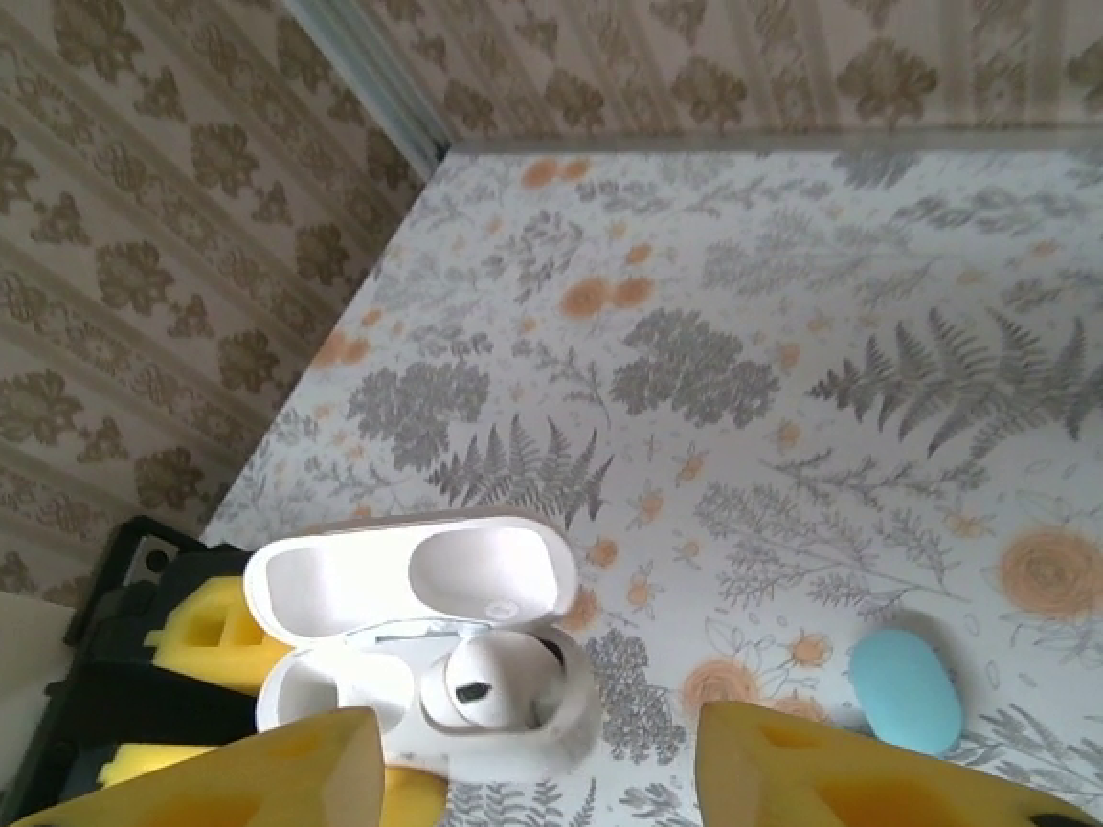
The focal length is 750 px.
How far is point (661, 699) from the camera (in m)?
0.419
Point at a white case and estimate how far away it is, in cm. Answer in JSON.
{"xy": [374, 598], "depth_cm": 13.0}
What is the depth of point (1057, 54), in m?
0.452
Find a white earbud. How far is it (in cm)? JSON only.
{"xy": [496, 682], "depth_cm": 11.9}
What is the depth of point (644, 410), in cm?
51.9
